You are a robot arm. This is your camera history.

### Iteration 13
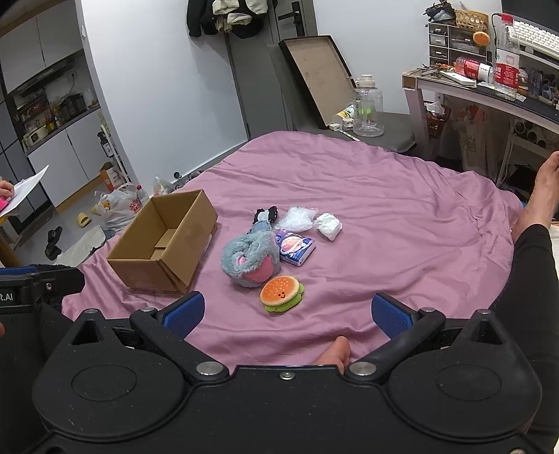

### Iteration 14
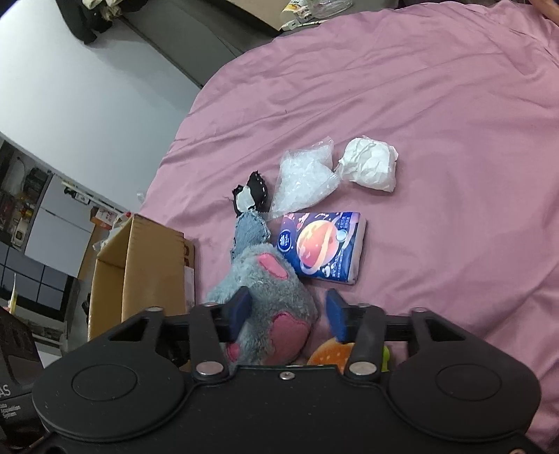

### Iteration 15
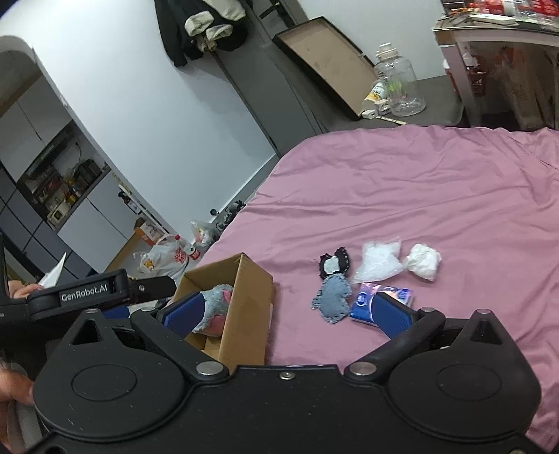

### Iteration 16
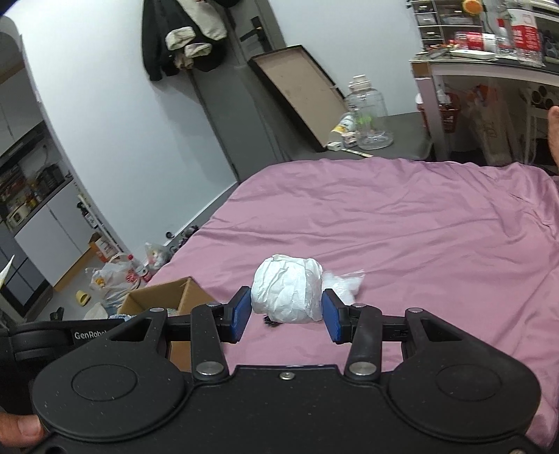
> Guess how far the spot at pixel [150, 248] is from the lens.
Somewhere near 50.2 inches.
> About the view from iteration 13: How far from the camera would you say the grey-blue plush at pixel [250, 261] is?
I'd say 14.8 inches.
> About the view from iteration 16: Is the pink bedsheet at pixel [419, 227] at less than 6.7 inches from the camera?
no
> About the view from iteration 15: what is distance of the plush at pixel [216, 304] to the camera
Its depth is about 15.8 inches.
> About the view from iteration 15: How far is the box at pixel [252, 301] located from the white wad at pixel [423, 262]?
It comes to 9.4 inches.
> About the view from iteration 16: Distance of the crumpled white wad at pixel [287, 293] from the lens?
I'd estimate 5.3 inches.
